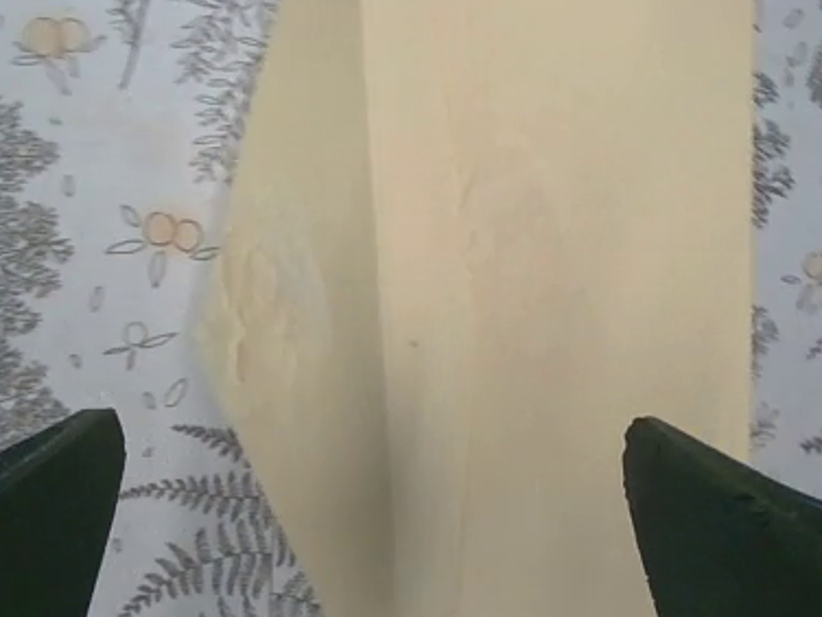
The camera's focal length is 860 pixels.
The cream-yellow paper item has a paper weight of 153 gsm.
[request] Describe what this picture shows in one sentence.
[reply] A cream-yellow paper item that looks like an envelope lies on a white surface printed with ferns, leaves and small orange fruits or berries, with two dark gripper fingers at the lower corners.
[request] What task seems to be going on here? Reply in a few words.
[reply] Possibly picking up or handling an envelope
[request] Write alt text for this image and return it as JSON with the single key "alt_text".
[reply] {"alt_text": "Close-up view between two dark gripper fingers of a cream-yellow paper envelope on a white surface with a plant pattern"}
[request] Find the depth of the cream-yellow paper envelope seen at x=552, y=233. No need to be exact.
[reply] 250 millimeters.
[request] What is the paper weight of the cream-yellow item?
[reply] Its paper weight is 153 gsm.
